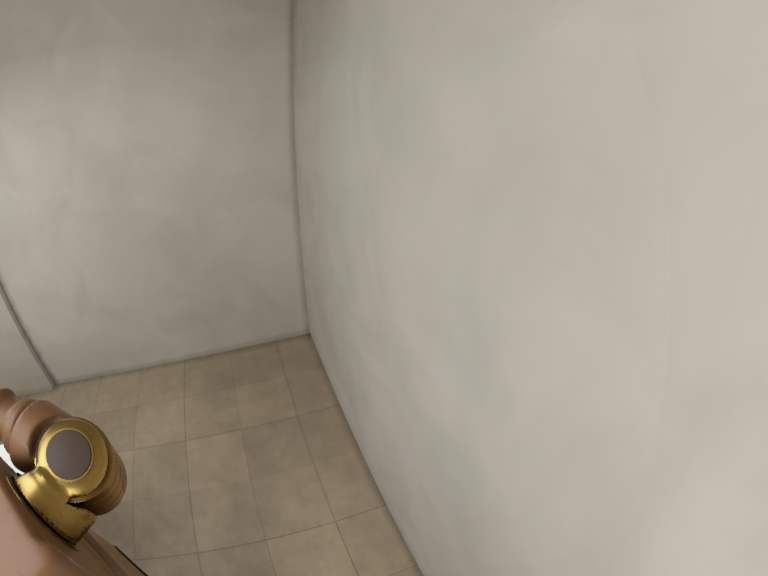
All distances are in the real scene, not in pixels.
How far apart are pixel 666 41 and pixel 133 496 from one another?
89.50 inches

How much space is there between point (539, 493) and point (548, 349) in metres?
0.258

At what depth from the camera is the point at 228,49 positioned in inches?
55.09

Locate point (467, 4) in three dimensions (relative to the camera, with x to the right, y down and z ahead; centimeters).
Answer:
(12.4, -42.0, 41.9)

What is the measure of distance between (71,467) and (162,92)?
1761 millimetres

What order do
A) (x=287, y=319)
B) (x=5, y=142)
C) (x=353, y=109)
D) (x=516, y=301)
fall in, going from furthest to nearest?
1. (x=287, y=319)
2. (x=5, y=142)
3. (x=353, y=109)
4. (x=516, y=301)

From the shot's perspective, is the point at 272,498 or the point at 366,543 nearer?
the point at 366,543

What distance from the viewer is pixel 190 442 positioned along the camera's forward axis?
5.479ft

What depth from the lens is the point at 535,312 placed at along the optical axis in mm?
458

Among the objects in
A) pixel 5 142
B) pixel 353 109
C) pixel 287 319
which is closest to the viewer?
pixel 353 109

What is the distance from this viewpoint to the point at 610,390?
1.156ft

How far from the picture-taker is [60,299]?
5.255 ft

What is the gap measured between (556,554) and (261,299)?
6.865 ft

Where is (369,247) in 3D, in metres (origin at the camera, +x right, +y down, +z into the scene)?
(-0.041, -0.114, 1.020)

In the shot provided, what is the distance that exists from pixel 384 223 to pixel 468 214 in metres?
0.355

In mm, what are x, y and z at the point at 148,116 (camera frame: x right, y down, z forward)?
(-1158, -843, 1401)

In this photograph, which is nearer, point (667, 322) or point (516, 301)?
point (667, 322)

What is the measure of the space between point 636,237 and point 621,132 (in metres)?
0.104

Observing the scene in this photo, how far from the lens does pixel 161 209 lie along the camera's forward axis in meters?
1.671

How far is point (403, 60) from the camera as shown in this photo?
627 mm

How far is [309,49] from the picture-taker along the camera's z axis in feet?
4.094

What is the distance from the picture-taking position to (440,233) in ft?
2.136

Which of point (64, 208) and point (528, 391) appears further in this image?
point (64, 208)
